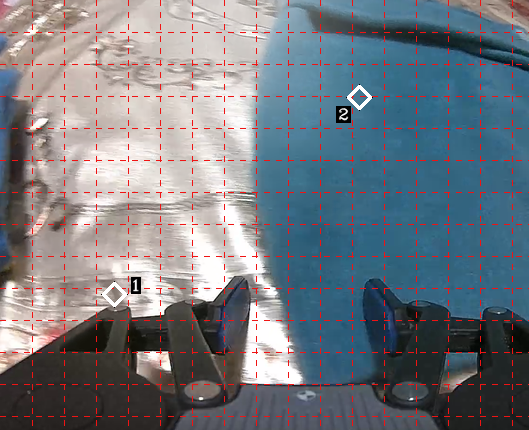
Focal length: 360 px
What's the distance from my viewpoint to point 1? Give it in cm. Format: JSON {"value_cm": 16.4}
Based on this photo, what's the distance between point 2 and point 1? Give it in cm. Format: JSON {"value_cm": 19.7}
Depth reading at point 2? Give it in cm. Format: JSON {"value_cm": 23.1}
